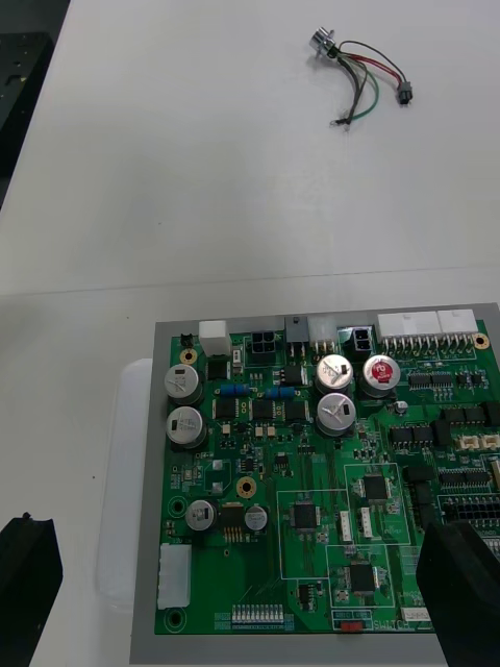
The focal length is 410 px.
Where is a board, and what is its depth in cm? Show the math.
Pixel: (302, 564)
Edges: (327, 345), (327, 632)
Size in pixels = 632 - 345 = 287 px
Actual size ≈ 12.8 cm
Distance = focal length * actual size / size in pixels = 410 * 12.8 / 287 = 18.3 cm
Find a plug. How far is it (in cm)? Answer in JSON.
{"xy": [405, 94], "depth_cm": 52.5}
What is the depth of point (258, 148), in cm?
51.4
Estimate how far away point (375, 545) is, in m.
0.18
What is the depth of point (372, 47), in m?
0.59
